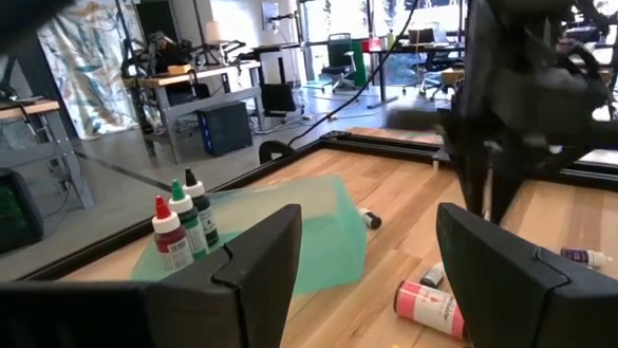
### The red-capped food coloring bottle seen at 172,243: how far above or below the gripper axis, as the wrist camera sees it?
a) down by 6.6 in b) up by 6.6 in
a

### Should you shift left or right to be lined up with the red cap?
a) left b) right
a

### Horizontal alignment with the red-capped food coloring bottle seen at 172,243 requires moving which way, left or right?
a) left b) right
a

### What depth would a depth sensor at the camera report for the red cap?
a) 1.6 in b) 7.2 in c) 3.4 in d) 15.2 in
d

